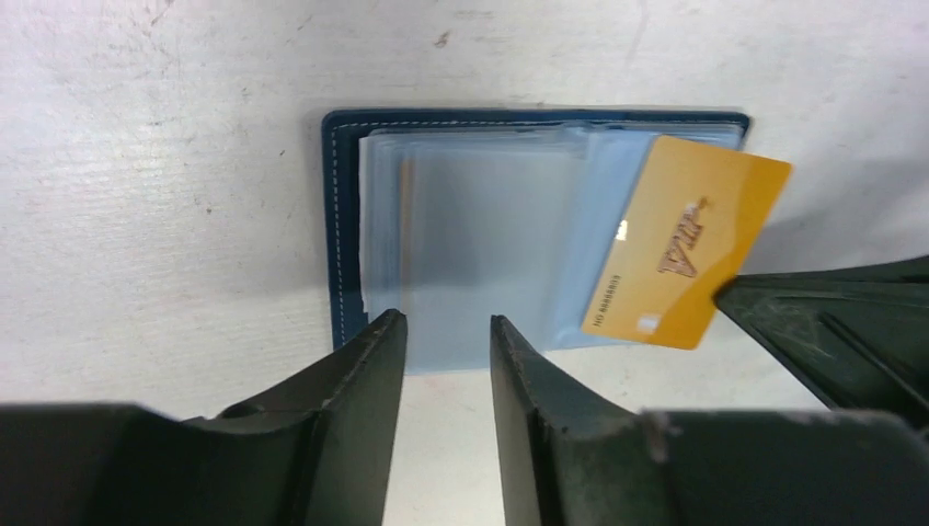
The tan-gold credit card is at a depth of 175 mm.
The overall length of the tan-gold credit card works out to 85 mm.
